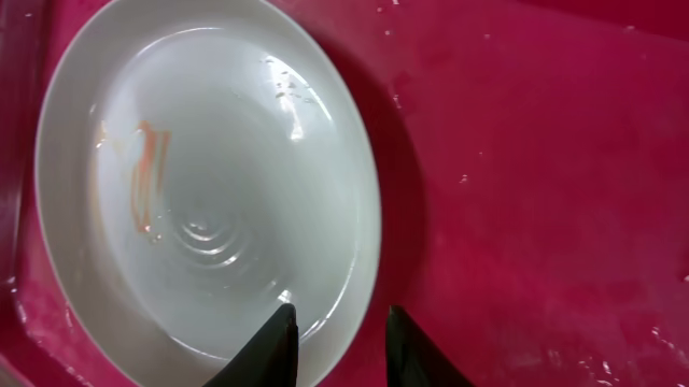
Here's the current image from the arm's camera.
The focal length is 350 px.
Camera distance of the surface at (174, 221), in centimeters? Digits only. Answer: 17.3
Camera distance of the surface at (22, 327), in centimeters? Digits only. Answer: 24.2
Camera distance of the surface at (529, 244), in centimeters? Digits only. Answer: 11.9
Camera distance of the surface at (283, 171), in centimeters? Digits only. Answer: 14.9
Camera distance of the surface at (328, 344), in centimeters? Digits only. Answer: 14.2
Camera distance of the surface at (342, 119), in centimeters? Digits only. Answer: 13.4
